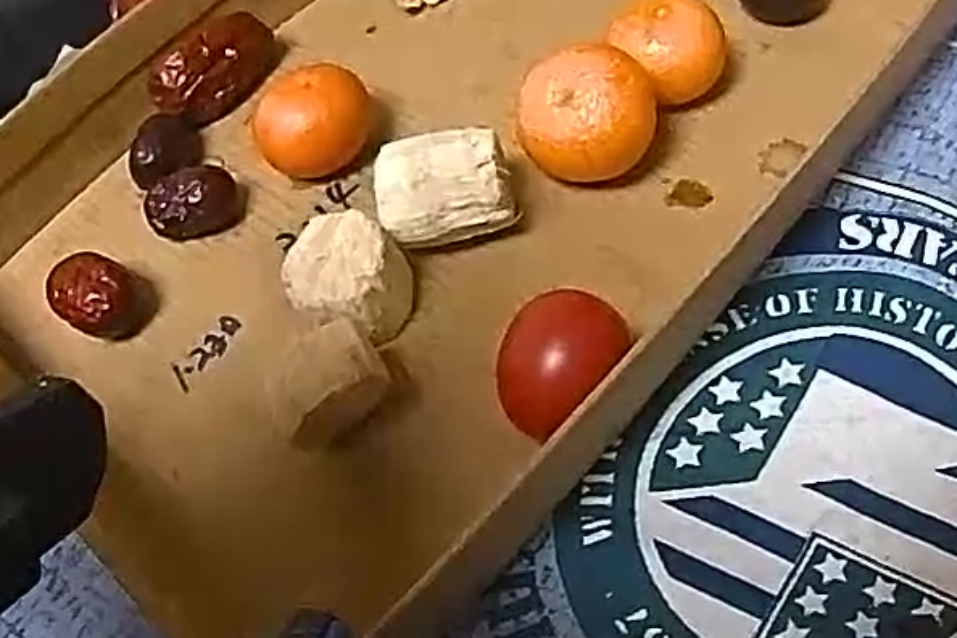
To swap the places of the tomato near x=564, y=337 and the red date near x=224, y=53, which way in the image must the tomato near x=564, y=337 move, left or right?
left
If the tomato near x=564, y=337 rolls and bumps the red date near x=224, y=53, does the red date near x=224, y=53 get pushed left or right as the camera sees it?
left
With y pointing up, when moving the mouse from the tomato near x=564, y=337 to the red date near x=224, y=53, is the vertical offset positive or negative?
positive
